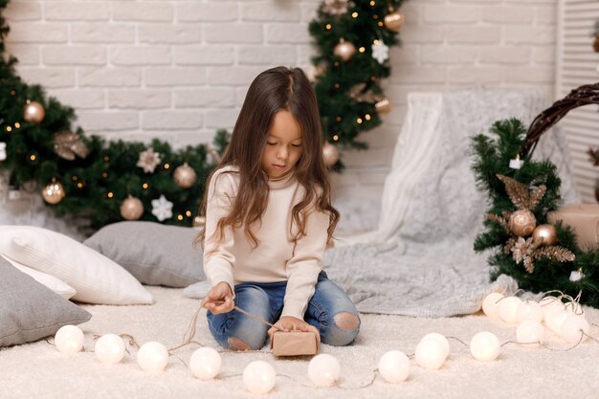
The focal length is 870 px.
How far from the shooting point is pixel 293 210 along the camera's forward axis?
1.98 meters

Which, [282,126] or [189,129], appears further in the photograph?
[189,129]

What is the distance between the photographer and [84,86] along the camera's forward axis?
3.29 m

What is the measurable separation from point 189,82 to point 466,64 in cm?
121

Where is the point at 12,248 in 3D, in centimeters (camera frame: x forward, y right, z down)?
(224, -74, 13)

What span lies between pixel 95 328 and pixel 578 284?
4.13 ft

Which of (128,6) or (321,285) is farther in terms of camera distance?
(128,6)

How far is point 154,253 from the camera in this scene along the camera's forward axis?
260 cm

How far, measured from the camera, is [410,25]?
3.63m

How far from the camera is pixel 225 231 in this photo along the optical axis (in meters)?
1.94

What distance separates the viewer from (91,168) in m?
3.11

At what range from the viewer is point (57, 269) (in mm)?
2277

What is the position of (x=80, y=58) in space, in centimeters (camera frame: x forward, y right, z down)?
(326, -82, -53)

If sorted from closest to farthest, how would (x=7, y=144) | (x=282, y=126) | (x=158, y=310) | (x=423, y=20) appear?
(x=282, y=126) → (x=158, y=310) → (x=7, y=144) → (x=423, y=20)

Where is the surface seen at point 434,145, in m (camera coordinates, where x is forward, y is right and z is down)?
(3.15, 0.49, -0.19)

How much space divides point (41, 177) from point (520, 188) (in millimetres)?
1657

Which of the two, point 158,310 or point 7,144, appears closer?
point 158,310

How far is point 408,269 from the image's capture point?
2746 millimetres

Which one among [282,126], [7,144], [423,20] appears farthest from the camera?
[423,20]

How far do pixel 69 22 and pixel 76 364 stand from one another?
1770 millimetres

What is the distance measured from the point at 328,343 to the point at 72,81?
1.77 meters

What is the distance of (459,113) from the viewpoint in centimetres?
314

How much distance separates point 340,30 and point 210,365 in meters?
1.91
